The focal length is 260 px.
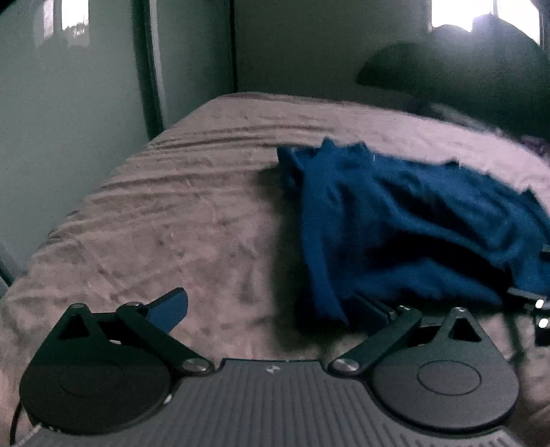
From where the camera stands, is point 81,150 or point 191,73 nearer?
point 81,150

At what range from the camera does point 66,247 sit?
200mm

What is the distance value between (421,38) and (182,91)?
1.461 m

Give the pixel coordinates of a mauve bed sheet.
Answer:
(193, 219)

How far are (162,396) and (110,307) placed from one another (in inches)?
5.76

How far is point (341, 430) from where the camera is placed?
0.039 metres

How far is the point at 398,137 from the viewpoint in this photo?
44.1 centimetres

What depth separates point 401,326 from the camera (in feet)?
0.261

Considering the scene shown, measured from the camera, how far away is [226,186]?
28.2cm

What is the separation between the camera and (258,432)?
0.130 feet

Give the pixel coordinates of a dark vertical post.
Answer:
(151, 68)

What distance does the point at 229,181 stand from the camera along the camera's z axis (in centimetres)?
29.1

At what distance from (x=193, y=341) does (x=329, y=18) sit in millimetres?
1702

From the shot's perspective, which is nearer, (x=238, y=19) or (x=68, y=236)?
(x=68, y=236)

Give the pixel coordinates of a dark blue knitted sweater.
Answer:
(413, 219)

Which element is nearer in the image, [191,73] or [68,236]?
[68,236]

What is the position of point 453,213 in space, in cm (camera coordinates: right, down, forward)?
(17.6, -1.8, 20.5)

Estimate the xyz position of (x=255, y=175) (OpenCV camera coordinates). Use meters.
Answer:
(-0.021, -0.069, 0.304)

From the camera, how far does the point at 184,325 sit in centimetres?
15.4

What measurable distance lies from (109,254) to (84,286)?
0.039 meters
